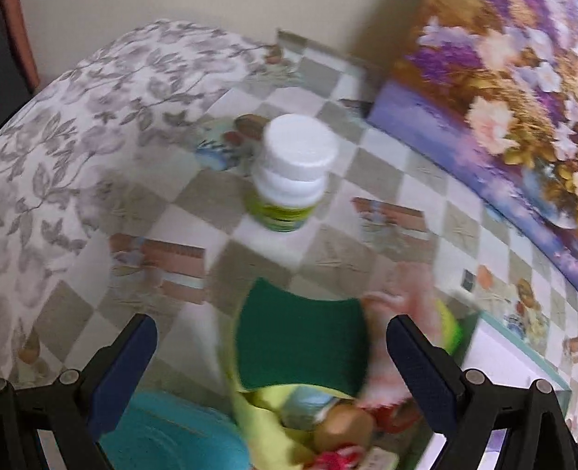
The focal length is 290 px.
Q1. nearer the camera? the green sponge located at (x=299, y=340) or the spot at (x=205, y=156)
A1. The green sponge located at (x=299, y=340)

Q2. Checking: how far is the spot at (x=54, y=286) from my camera right now? A rough figure will do.
A2. 196 mm

Q3. I'd like to know the distance between the spot at (x=205, y=156) and the white-capped bottle located at (x=294, y=173). A rough figure will do.
A3. 146 mm

